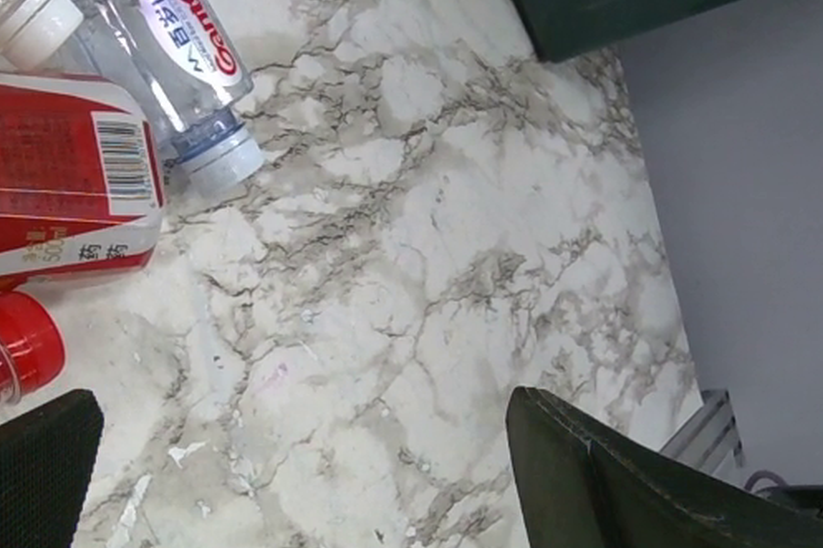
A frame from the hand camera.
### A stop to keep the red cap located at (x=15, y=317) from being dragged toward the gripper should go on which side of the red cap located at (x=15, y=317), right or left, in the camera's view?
right

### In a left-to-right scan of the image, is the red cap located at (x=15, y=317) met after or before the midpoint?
before

